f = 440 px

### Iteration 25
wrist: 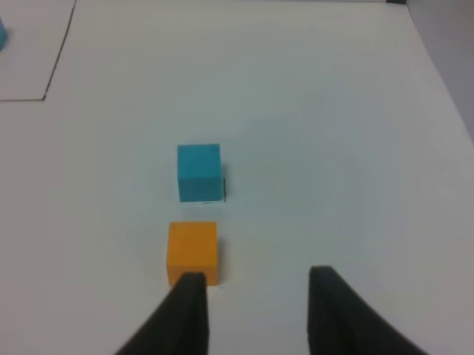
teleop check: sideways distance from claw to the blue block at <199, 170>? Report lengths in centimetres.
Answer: left: 3.6

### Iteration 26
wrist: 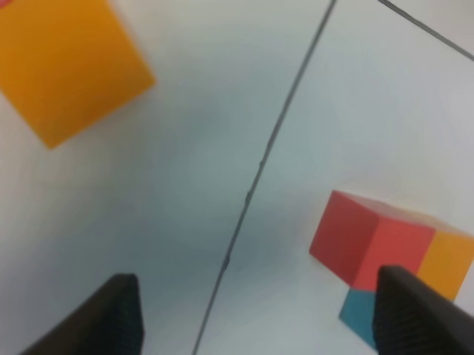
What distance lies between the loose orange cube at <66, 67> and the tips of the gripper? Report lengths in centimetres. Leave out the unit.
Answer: 8.6

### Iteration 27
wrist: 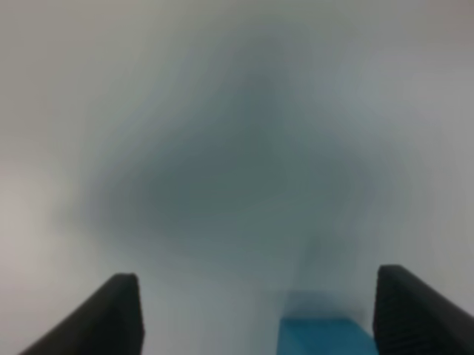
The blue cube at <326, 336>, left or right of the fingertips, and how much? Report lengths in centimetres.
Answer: right: 3.7
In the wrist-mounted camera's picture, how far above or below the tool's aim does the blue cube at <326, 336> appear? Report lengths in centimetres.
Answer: down: 7.0
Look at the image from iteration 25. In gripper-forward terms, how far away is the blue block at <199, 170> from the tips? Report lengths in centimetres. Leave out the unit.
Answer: 27.7
